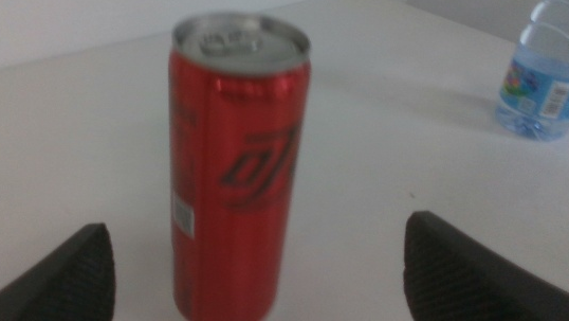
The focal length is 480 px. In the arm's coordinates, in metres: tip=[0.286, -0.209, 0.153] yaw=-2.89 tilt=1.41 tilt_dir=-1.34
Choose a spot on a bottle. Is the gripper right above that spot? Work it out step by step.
Bottle: at (544, 84)
Going straight down, the gripper lands: below the picture
Error right in the picture ≈ 0.235 m
Error up in the picture ≈ 0.254 m
Picture right, in the arm's axes = (cos(yaw), sin(yaw)) = (cos(-2.89), sin(-2.89)) = (-0.969, -0.249)
Picture up, in the arm's axes = (-sin(yaw), cos(yaw)) = (0.249, -0.969)
Move = error right × picture right + error up × picture up = 0.235 × (-0.969, -0.249) + 0.254 × (0.249, -0.969) = (-0.164, -0.305) m
Target = tip + move = (0.286, -0.209) + (-0.164, -0.305) = (0.122, -0.514) m
Distance to move = √((-0.164)² + (-0.305)²) = 0.346 m
Lined up (within 0.02 m)? 0.346 ≥ 0.02, so no
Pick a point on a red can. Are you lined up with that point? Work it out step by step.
Red can: at (217, 230)
Going straight down, the gripper lands: below the picture
Error right in the picture ≈ -0.011 m
Error up in the picture ≈ 0.073 m
Picture right, in the arm's axes = (cos(yaw), sin(yaw)) = (cos(-2.89), sin(-2.89)) = (-0.969, -0.249)
Picture up, in the arm's axes = (-sin(yaw), cos(yaw)) = (0.249, -0.969)
Move = error right × picture right + error up × picture up = -0.011 × (-0.969, -0.249) + 0.073 × (0.249, -0.969) = (0.029, -0.068) m
Target = tip + move = (0.286, -0.209) + (0.029, -0.068) = (0.315, -0.277) m
Distance to move = √(0.029² + (-0.068)²) = 0.074 m
Lined up (within 0.02 m)? 0.074 ≥ 0.02, so no
